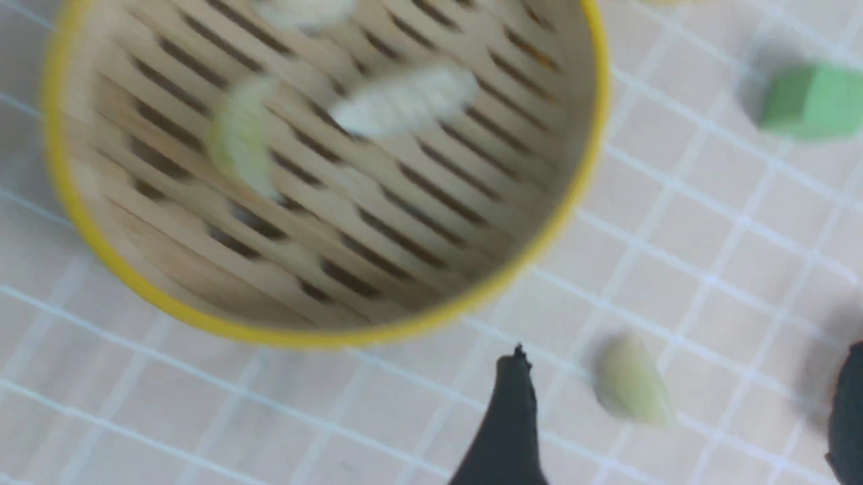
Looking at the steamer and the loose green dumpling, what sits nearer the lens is the steamer.
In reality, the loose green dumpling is 1.4 in wide.
